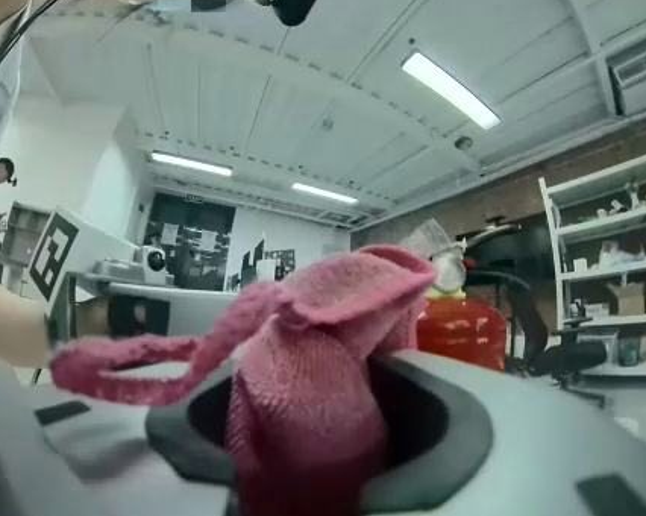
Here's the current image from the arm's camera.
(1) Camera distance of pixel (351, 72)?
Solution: Roughly 72.8 in from the viewpoint.
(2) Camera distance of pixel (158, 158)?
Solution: Roughly 107.7 in from the viewpoint.
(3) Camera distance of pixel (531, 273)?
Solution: Roughly 78.5 in from the viewpoint.
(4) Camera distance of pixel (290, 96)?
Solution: Roughly 87.8 in from the viewpoint.
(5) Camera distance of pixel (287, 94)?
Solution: Roughly 87.0 in from the viewpoint.
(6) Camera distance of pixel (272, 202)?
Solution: Roughly 197.3 in from the viewpoint.
